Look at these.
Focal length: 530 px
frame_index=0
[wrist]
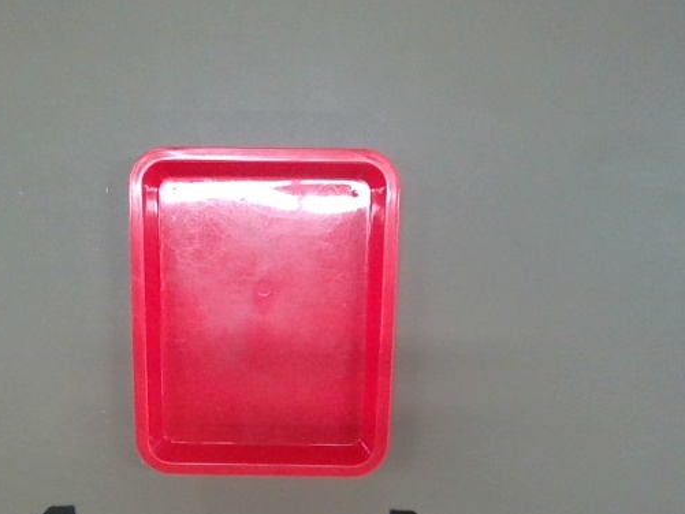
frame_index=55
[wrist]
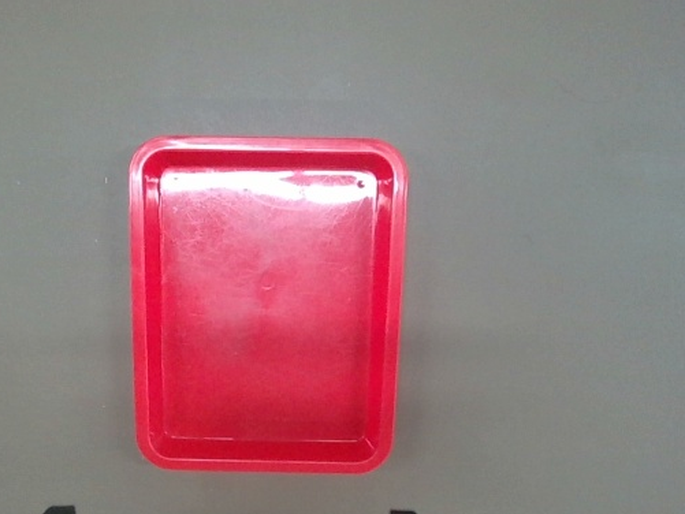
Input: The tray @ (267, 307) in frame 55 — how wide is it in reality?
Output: approx. 264 millimetres
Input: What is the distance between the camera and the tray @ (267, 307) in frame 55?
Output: approx. 550 millimetres
